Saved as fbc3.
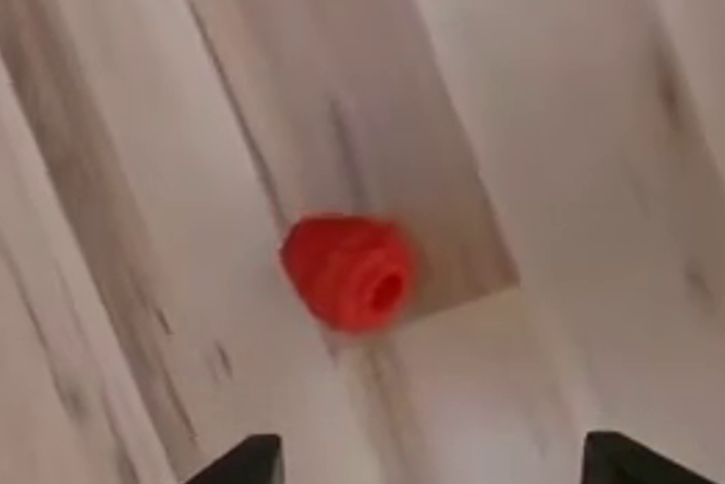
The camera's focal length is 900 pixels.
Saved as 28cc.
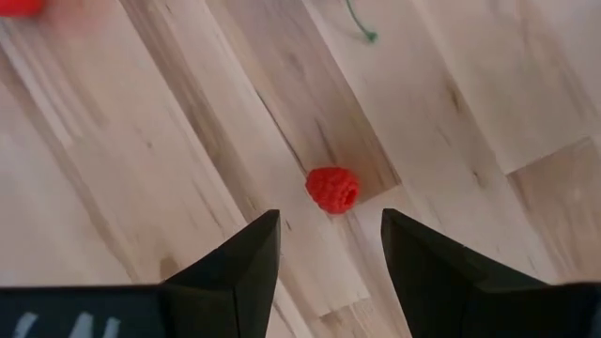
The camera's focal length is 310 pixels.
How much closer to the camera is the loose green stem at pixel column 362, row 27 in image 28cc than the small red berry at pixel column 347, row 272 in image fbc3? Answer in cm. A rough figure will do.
2 centimeters
